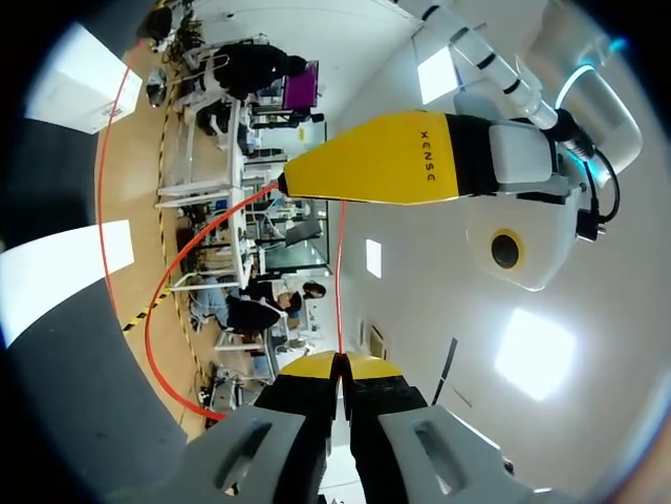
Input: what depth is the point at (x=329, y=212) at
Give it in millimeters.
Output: 6116 millimeters.
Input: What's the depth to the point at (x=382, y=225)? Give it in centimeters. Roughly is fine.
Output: 343 centimeters.
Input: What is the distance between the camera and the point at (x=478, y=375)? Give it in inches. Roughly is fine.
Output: 61 inches.
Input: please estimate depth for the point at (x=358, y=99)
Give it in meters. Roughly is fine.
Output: 3.76 meters.
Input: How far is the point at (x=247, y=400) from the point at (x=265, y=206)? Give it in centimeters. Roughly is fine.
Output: 244 centimeters.
